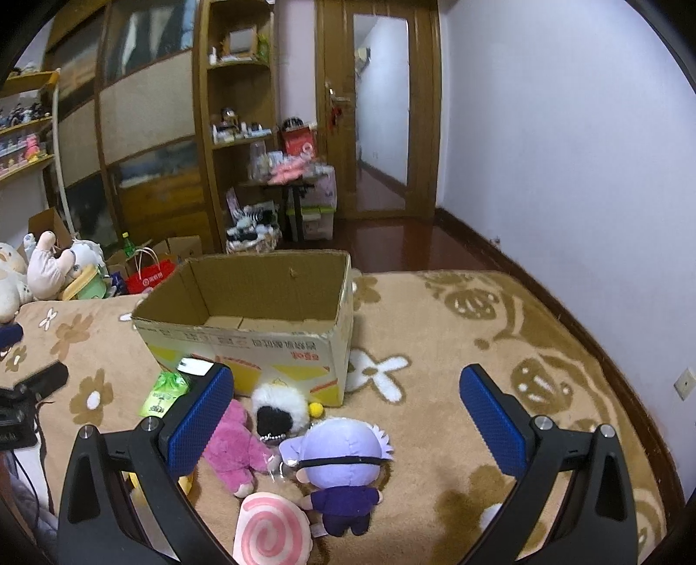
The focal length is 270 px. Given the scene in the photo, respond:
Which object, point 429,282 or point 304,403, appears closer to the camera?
point 304,403

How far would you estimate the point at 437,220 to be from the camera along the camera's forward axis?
208.1 centimetres

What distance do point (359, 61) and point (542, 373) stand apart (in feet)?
6.778

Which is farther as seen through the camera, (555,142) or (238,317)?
(555,142)

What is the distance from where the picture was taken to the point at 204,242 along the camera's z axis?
1346 millimetres

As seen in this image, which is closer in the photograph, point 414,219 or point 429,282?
point 429,282

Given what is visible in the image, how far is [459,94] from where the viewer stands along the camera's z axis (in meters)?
1.403

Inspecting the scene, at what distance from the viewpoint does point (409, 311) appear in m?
0.394

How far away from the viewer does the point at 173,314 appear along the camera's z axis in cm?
31.6

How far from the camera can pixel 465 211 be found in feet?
5.618

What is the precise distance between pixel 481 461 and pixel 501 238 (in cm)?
147.6

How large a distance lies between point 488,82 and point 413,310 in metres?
1.611

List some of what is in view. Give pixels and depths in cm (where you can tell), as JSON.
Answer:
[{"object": "pink plush toy", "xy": [235, 452], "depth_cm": 19.2}, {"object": "cardboard box", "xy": [261, 339], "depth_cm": 21.4}, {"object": "round pink swirl toy", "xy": [270, 530]}]

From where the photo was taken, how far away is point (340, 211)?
77.84 inches

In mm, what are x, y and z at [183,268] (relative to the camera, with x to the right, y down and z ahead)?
(-236, -28, 337)

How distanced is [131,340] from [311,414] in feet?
1.151

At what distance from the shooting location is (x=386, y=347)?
33.7cm

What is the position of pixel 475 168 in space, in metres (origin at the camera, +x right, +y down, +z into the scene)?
(0.837, -0.781, 1.486)
